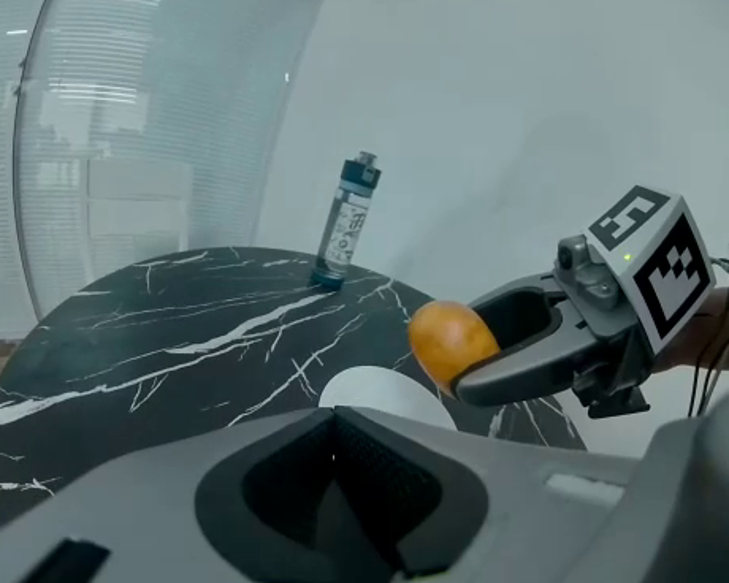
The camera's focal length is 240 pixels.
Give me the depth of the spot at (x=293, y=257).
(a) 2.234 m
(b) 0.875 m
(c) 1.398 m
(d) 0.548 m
d
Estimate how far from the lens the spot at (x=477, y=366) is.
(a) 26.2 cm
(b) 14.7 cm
b
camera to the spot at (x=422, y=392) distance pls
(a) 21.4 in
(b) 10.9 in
b
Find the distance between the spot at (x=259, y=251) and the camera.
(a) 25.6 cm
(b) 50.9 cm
b
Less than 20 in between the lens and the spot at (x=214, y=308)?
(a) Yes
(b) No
a
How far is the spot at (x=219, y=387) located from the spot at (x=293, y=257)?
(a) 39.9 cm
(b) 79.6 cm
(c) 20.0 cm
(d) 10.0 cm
a
